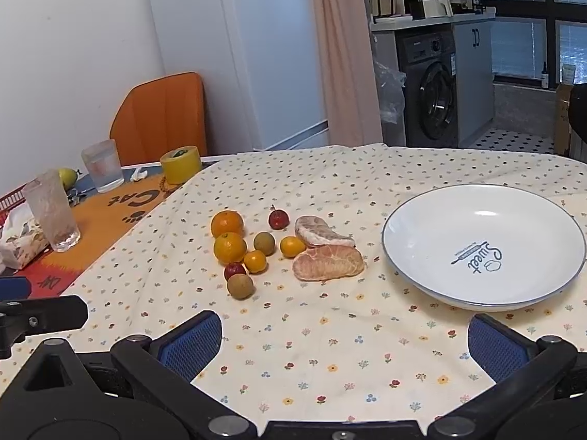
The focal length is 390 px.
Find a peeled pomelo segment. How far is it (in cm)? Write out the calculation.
Pixel: (324, 263)
Opposite edges: (293, 267), (362, 256)
Size in pixels = sqrt((362 - 293)**2 + (267 - 256)**2) = 70 px
Real size ~ 7.3 cm
Depth = focal length * real size / size in pixels = 390 * 7.3 / 70 = 40.7 cm
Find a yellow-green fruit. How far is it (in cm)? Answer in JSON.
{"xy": [264, 241], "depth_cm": 44.0}
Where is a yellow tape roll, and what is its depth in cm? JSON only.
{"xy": [181, 162], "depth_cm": 68.0}
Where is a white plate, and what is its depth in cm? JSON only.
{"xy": [476, 246], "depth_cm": 39.7}
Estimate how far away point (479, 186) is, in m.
0.44
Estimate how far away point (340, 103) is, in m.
1.40
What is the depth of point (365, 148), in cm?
68.2
